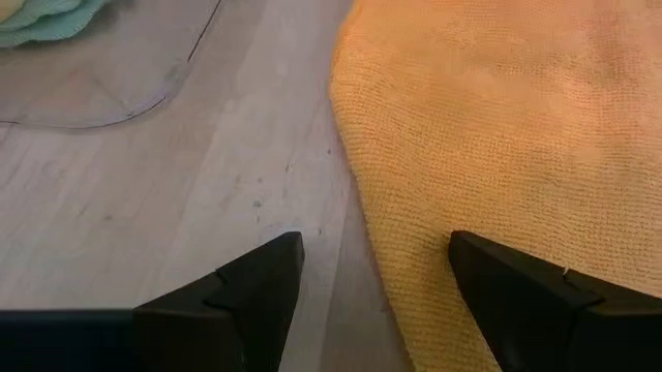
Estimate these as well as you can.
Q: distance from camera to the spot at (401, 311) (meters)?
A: approximately 0.098 meters
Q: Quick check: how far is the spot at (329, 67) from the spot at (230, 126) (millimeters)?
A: approximately 49 millimeters
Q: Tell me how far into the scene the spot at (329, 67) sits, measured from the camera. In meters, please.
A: approximately 0.143 meters
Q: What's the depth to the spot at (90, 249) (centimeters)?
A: approximately 11.5 centimeters
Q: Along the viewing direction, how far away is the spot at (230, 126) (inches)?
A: approximately 5.2 inches
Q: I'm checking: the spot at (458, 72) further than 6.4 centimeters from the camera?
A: yes
